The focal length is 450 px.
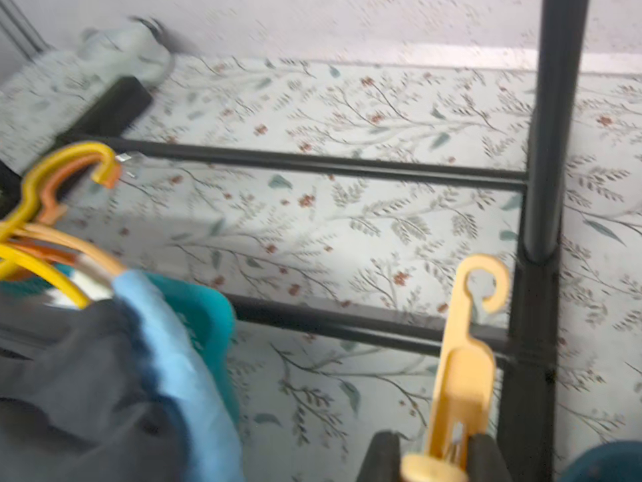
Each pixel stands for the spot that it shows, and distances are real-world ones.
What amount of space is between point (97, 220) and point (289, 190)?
0.218 meters

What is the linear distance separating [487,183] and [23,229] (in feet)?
1.191

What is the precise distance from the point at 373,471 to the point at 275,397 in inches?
11.86

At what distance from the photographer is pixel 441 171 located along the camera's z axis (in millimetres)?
440

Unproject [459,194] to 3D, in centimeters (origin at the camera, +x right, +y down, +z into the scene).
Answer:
(13.9, -4.3, 42.7)

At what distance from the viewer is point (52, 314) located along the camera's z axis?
330mm

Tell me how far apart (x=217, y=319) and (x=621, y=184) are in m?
0.362

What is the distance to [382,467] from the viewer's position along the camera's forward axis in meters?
0.084

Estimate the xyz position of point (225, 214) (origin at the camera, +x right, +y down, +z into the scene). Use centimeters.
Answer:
(-9.4, -2.9, 51.5)

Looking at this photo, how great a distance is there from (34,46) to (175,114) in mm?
440

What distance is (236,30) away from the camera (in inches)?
28.21

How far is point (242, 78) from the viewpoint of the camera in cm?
67.4

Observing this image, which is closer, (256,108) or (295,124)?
(295,124)

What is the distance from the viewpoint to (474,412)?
0.090 metres

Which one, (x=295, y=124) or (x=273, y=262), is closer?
(x=273, y=262)

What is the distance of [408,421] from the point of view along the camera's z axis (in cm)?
32.4

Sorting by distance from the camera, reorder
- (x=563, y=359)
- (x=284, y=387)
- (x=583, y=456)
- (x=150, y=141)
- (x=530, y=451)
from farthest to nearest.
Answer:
(x=150, y=141) → (x=284, y=387) → (x=563, y=359) → (x=530, y=451) → (x=583, y=456)

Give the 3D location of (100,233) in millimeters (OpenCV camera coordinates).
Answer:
(-227, -11, 559)

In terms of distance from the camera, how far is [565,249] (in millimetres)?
353

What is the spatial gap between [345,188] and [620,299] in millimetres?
285

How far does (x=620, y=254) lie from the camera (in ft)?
1.087

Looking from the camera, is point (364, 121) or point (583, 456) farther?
point (364, 121)

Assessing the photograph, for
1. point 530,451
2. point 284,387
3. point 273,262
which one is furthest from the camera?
point 273,262
